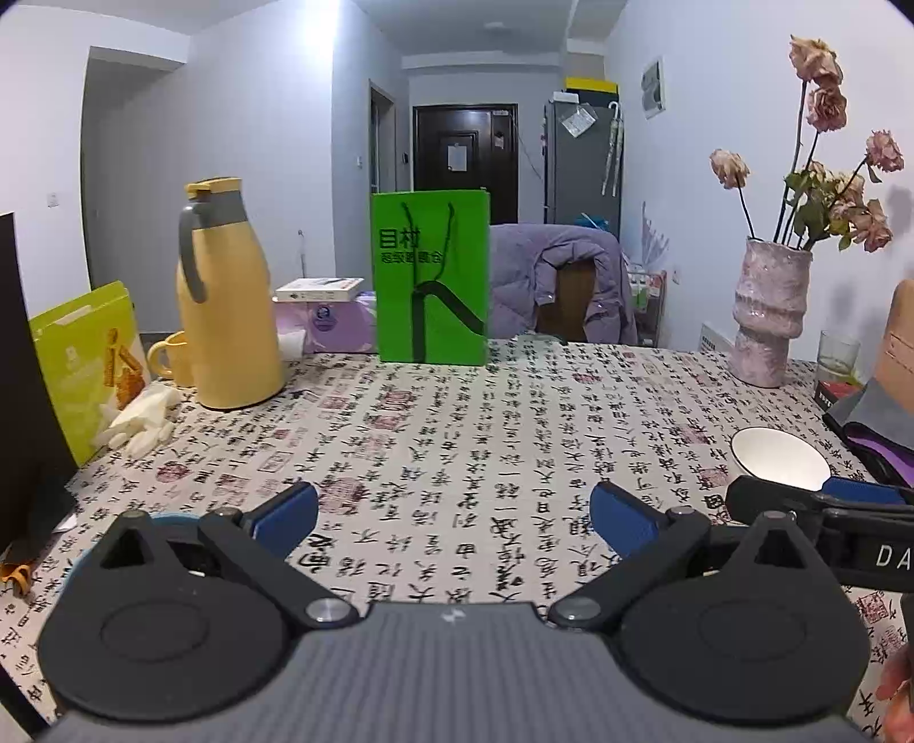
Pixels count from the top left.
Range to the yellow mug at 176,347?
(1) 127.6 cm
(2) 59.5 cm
(2)
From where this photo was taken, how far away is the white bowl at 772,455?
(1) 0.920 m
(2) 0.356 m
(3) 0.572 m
(2)
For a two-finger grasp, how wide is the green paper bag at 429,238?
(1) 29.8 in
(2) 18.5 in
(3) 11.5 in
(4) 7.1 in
(4)
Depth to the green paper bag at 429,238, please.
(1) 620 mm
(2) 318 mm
(1)
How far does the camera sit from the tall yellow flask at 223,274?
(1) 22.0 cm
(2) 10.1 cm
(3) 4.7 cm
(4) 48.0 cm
(4)
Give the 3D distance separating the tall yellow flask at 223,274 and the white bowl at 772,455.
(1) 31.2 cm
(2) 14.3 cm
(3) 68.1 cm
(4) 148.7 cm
(3)
